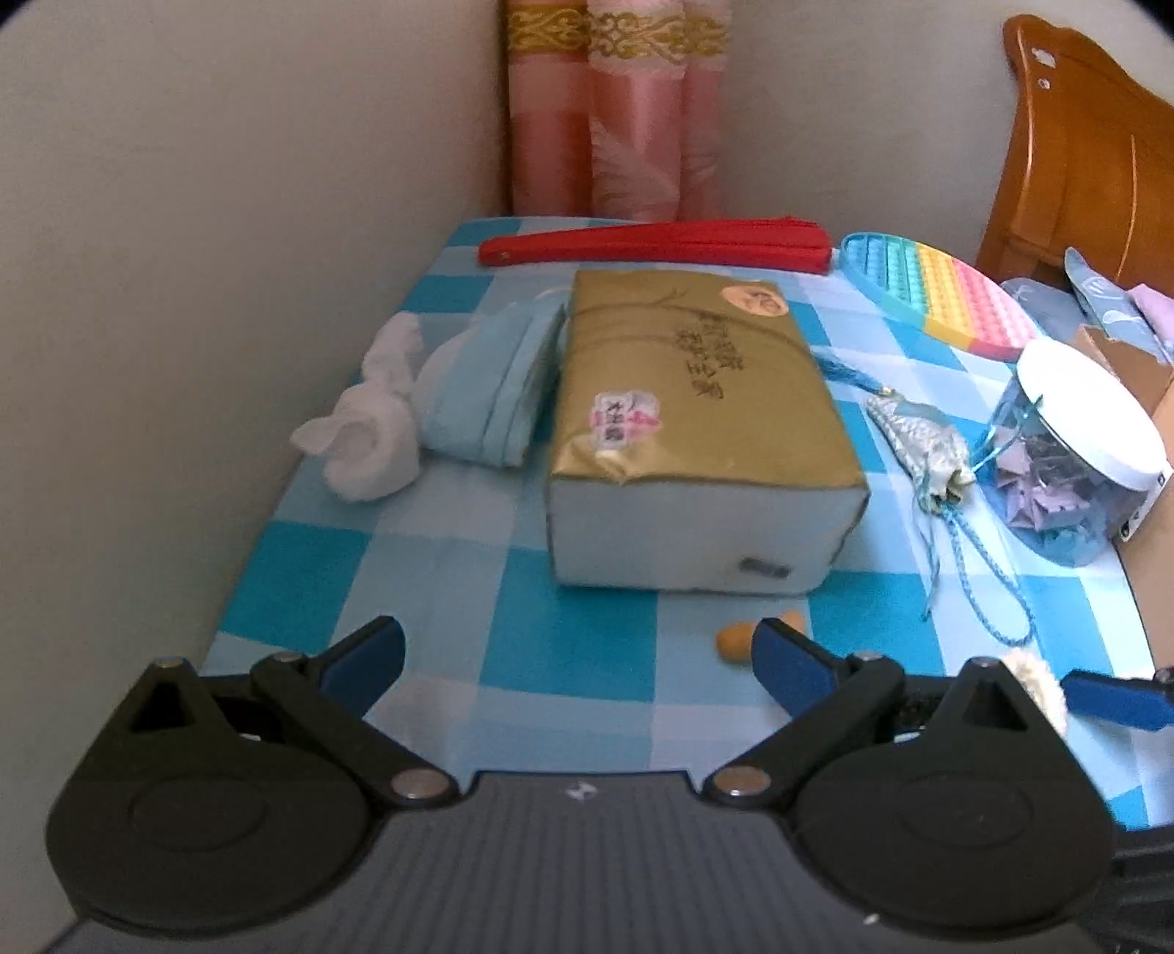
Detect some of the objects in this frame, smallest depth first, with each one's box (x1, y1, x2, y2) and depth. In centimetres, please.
1. white fluffy object: [291, 312, 423, 502], 20.3 cm
2. blue face mask: [412, 292, 567, 467], 22.3 cm
3. rainbow pop-it toy: [839, 233, 1038, 362], 36.9 cm
4. pink curtain: [508, 0, 730, 221], 41.9 cm

